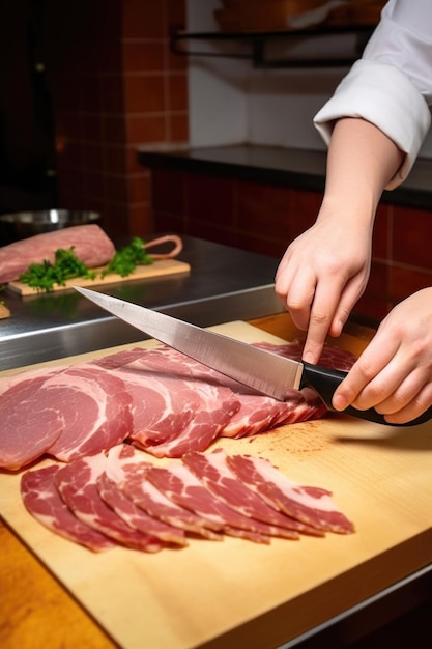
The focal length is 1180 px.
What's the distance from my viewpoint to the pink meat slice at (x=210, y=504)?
0.949 metres
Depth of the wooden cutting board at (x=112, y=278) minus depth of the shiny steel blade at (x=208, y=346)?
0.324 metres
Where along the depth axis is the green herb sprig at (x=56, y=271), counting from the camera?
1.403 metres
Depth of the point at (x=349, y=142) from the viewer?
1.223 metres
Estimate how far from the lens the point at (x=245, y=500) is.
0.955 metres
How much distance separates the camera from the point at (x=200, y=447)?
1.038 metres
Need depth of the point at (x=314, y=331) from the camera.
1.099 metres
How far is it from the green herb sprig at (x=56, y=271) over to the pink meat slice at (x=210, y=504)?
0.533 metres
